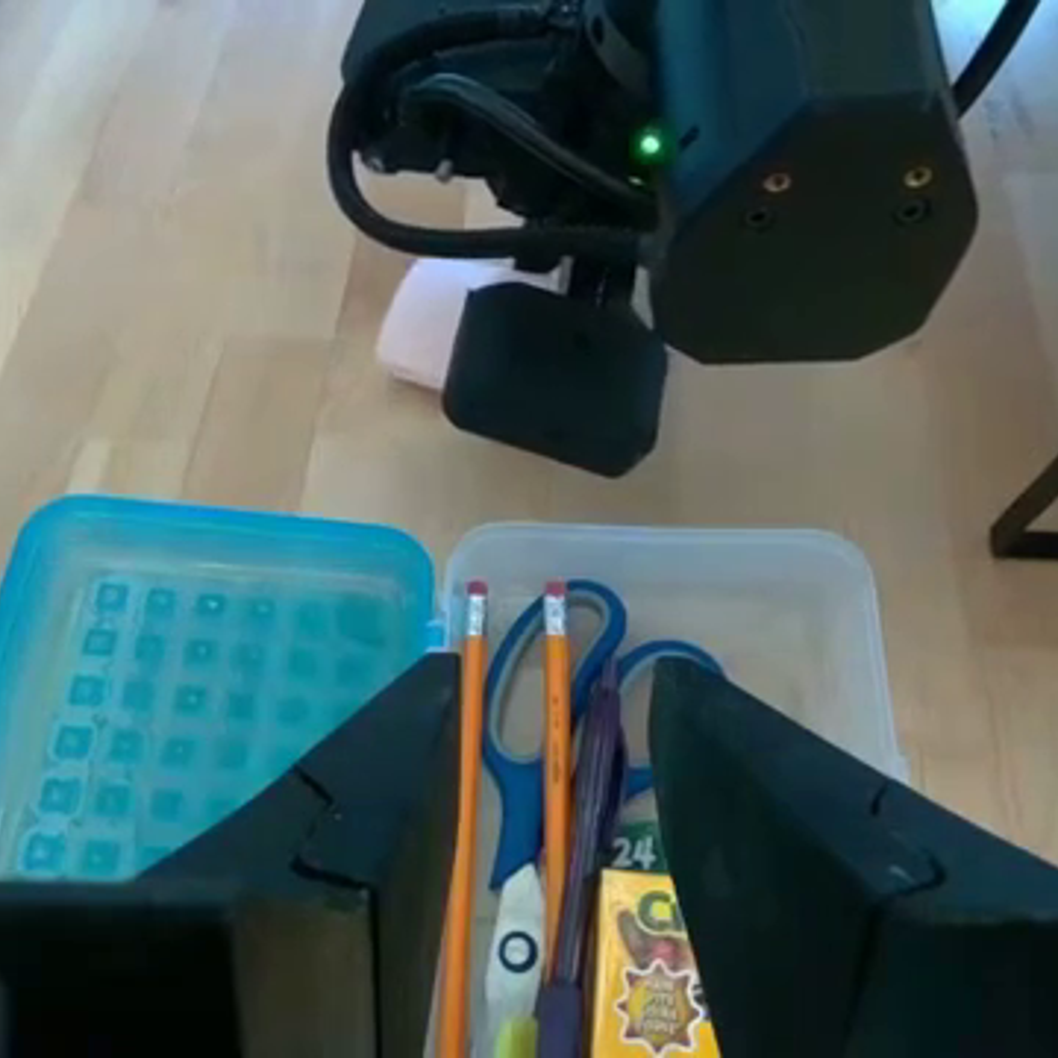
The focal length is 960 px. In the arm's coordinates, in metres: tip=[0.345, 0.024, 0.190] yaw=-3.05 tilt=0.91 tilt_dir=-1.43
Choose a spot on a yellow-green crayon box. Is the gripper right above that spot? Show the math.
Yellow-green crayon box: pixel (642, 956)
Going straight down, the gripper lands at: (553, 953)
Error right in the picture ≈ 0.023 m
Error up in the picture ≈ -0.003 m
Picture right, in the arm's axes = (cos(yaw), sin(yaw)) = (cos(-3.05), sin(-3.05)) = (-0.996, -0.091)
Picture up, in the arm's axes = (-sin(yaw), cos(yaw)) = (0.091, -0.996)
Move = error right × picture right + error up × picture up = 0.023 × (-0.996, -0.091) + (-0.003) × (0.091, -0.996) = (-0.023, 0.001) m
New position = tip + move = (0.345, 0.024) + (-0.023, 0.001) = (0.322, 0.025) m
Distance to move = √((-0.023)² + 0.001²) = 0.023 m
Lined up (within 0.02 m)? 0.023 ≥ 0.02, so no
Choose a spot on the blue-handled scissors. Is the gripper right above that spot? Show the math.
Blue-handled scissors: pixel (589, 636)
Going straight down, the gripper lands at: (553, 953)
Error right in the picture ≈ 0.016 m
Error up in the picture ≈ 0.099 m
Picture right, in the arm's axes = (cos(yaw), sin(yaw)) = (cos(-3.05), sin(-3.05)) = (-0.996, -0.091)
Picture up, in the arm's axes = (-sin(yaw), cos(yaw)) = (0.091, -0.996)
Move = error right × picture right + error up × picture up = 0.016 × (-0.996, -0.091) + 0.099 × (0.091, -0.996) = (-0.007, -0.100) m
New position = tip + move = (0.345, 0.024) + (-0.007, -0.100) = (0.338, -0.076) m
Distance to move = √((-0.007)² + (-0.100)²) = 0.100 m
Lined up (within 0.02 m)? 0.100 ≥ 0.02, so no
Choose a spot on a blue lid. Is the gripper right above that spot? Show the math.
Blue lid: pixel (186, 692)
Going straight down, the gripper lands at: (553, 953)
Error right in the picture ≈ -0.117 m
Error up in the picture ≈ 0.082 m
Picture right, in the arm's axes = (cos(yaw), sin(yaw)) = (cos(-3.05), sin(-3.05)) = (-0.996, -0.091)
Picture up, in the arm's axes = (-sin(yaw), cos(yaw)) = (0.091, -0.996)
Move = error right × picture right + error up × picture up = -0.117 × (-0.996, -0.091) + 0.082 × (0.091, -0.996) = (0.124, -0.071) m
New position = tip + move = (0.345, 0.024) + (0.124, -0.071) = (0.469, -0.047) m
Distance to move = √(0.124² + (-0.071)²) = 0.143 m
Lined up (within 0.02 m)? 0.143 ≥ 0.02, so no
